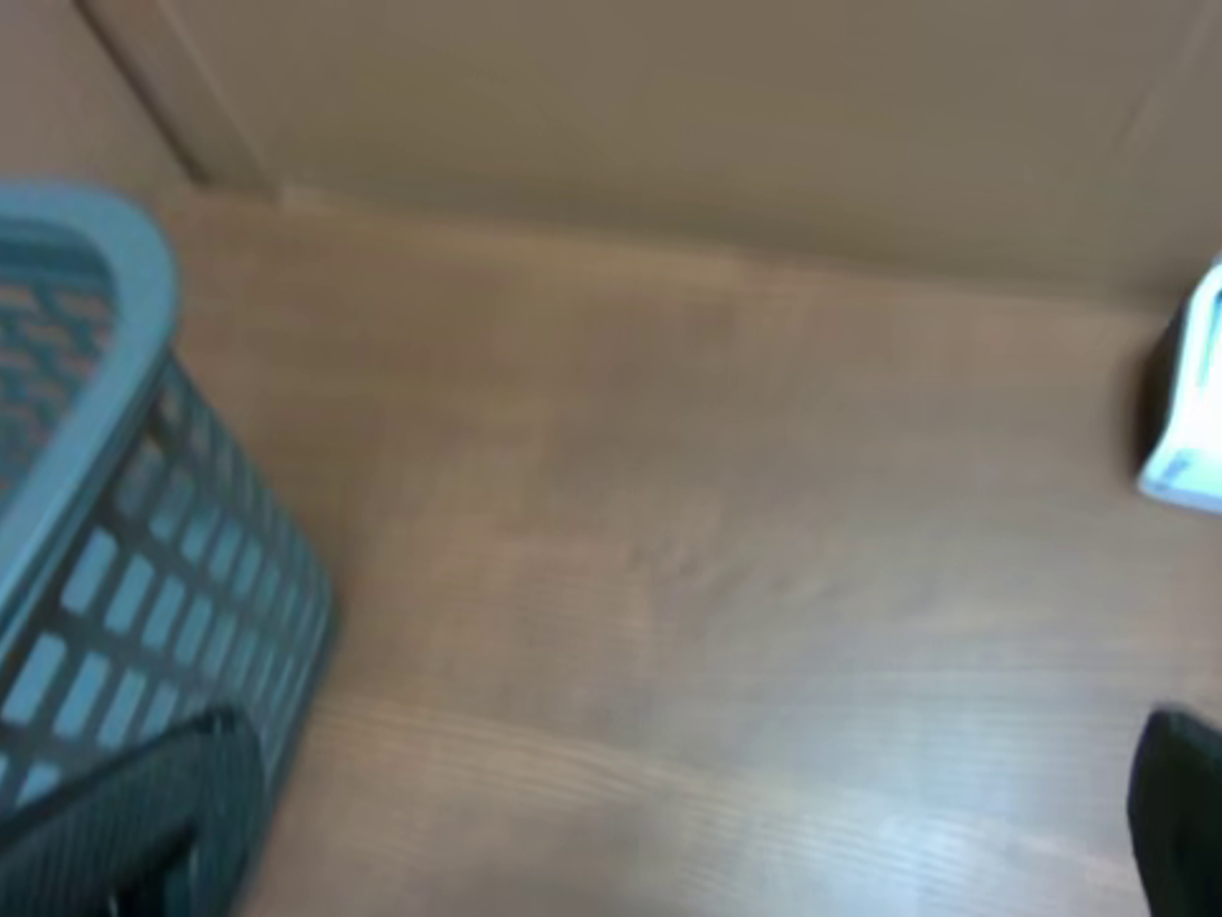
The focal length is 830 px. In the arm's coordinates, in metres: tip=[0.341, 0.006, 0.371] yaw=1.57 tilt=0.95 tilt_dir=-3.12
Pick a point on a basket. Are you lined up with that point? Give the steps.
Basket: pixel (100, 584)
Going straight down, the gripper lands at: (698, 871)
Error right in the picture ≈ -0.203 m
Error up in the picture ≈ 0.079 m
Picture right, in the arm's axes = (cos(yaw), sin(yaw)) = (cos(1.57), sin(1.57)) = (0.001, 1.000)
Picture up, in the arm's axes = (-sin(yaw), cos(yaw)) = (-1.000, 0.001)
Move = error right · picture right + error up · picture up = -0.203 · (0.001, 1.000) + 0.079 · (-1.000, 0.001) = (-0.079, -0.203) m
Target = tip + move = (0.341, 0.006) + (-0.079, -0.203) = (0.262, -0.197) m
Distance to move = √((-0.079)² + (-0.203)²) = 0.218 m
Lined up (within 0.02 m)? 0.218 ≥ 0.02, so no
